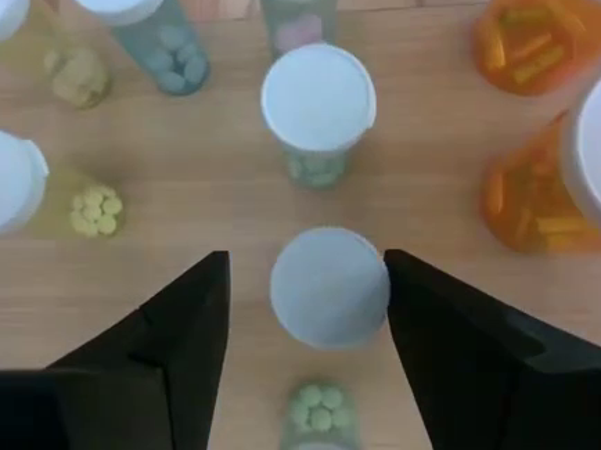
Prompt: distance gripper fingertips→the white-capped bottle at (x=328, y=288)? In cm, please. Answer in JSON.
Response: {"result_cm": 1.3}

